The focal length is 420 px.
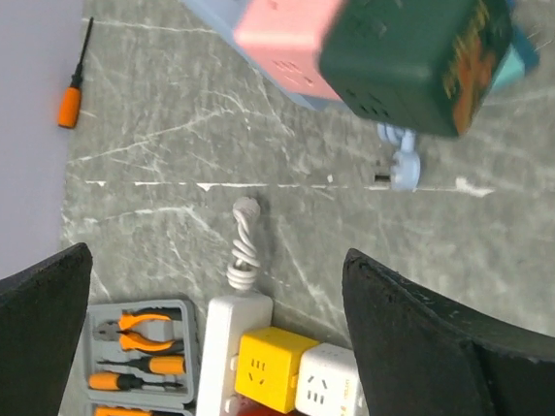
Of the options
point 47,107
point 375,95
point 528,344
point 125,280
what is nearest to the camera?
point 528,344

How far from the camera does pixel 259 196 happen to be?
493 mm

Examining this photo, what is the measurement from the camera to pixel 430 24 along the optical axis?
16.0cm

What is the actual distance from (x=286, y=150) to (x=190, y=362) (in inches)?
10.76

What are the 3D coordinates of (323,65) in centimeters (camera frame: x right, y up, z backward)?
(2.0, 6.3, -18.8)

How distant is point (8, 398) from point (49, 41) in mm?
683

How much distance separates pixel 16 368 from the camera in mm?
91

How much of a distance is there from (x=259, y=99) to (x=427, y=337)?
1.469ft

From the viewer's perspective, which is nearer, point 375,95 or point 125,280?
point 375,95

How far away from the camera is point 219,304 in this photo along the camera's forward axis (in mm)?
412

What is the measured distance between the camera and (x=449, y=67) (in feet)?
0.535

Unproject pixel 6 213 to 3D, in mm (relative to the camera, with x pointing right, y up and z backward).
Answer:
(-396, -9, -572)

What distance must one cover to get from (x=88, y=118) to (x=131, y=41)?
0.457ft

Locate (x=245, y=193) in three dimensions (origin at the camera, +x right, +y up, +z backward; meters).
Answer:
(-0.039, 0.017, -0.502)

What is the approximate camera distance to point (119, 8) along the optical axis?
2.060ft

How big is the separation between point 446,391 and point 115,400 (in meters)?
0.564

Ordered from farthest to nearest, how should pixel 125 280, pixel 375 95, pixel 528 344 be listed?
pixel 125 280
pixel 375 95
pixel 528 344

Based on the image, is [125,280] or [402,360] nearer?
[402,360]

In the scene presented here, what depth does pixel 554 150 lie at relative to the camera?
37.3 cm

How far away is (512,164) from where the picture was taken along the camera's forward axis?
0.385m

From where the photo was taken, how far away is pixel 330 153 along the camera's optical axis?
1.505ft

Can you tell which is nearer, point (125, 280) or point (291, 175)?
point (291, 175)

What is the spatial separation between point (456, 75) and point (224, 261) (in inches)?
15.00
